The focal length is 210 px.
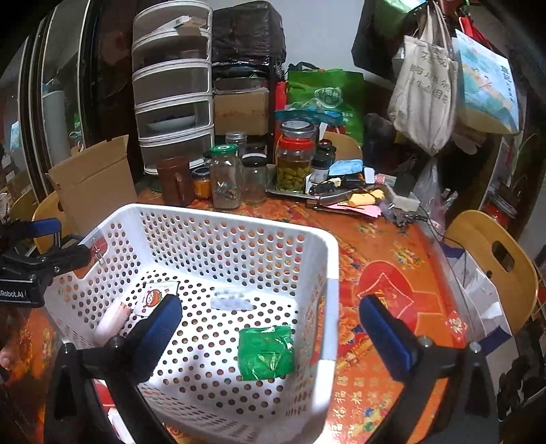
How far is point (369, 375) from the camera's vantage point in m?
0.20

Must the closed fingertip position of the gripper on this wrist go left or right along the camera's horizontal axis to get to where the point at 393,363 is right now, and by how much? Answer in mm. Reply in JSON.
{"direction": "right", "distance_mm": 50}

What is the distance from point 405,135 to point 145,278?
82.4cm

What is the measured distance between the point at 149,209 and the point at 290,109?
83.2 cm

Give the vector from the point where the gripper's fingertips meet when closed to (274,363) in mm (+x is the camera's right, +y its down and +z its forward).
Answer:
(3, 106, 71)

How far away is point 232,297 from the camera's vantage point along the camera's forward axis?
28.1cm

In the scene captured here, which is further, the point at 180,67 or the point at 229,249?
the point at 180,67

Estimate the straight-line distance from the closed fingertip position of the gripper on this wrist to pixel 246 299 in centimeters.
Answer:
16.3

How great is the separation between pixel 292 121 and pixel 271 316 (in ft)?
1.60

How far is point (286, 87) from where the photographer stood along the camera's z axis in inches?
34.47

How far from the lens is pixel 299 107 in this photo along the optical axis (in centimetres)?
81.5

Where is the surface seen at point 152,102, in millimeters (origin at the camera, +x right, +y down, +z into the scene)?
(-298, -334, 390)

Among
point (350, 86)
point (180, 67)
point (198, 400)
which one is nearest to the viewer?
point (198, 400)

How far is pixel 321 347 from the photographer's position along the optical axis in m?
0.12

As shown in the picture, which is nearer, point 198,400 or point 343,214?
point 198,400

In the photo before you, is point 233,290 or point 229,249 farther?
point 233,290

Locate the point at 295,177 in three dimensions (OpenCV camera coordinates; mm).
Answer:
(63, -141, 504)

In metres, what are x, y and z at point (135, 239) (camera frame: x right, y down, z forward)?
(-0.213, 0.007, 0.282)

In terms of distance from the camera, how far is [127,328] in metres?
0.22

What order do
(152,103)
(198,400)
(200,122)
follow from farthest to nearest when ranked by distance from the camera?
(200,122)
(152,103)
(198,400)

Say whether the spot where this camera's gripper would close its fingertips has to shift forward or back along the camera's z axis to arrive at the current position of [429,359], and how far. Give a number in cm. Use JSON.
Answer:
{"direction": "back", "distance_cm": 7.9}

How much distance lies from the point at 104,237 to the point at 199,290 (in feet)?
0.53

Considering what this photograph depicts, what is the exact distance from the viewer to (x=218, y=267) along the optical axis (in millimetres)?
287

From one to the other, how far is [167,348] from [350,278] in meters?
0.29

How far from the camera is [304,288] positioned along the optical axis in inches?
10.10

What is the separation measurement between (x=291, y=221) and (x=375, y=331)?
0.38m

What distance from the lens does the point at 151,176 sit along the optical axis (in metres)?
0.54
